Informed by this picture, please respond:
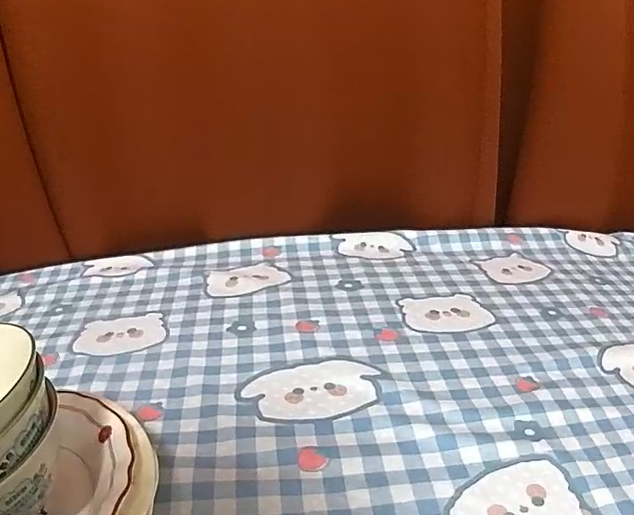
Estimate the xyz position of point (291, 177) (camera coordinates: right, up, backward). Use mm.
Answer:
(-32, 106, -691)

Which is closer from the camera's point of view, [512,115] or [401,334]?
[401,334]

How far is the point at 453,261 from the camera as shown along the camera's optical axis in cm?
66.3

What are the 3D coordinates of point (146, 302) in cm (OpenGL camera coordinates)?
(-19.1, -4.6, -57.3)

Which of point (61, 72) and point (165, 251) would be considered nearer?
point (61, 72)

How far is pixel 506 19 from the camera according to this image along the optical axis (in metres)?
0.620

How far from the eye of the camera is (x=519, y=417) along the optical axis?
1.265 feet

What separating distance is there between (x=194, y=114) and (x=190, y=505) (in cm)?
47.7

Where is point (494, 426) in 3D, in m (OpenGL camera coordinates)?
(0.141, -0.125, -0.378)

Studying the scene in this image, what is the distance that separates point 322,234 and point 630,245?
479 mm

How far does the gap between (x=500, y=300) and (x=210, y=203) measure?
1.257ft

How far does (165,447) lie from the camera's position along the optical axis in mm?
357

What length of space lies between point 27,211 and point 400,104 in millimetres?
503

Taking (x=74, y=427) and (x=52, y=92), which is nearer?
(x=74, y=427)

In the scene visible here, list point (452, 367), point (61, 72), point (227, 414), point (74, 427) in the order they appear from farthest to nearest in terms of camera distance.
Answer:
point (61, 72) > point (452, 367) > point (227, 414) > point (74, 427)

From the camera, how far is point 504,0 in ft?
1.985

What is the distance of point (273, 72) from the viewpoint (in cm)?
62.5

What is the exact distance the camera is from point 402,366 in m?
0.452

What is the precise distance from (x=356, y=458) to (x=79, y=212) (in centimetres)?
51.1

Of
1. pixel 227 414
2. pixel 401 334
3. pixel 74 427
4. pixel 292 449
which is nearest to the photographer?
pixel 74 427

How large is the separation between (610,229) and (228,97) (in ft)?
2.024

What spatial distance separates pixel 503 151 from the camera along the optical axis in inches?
28.31

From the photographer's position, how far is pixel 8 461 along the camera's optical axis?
0.202 m
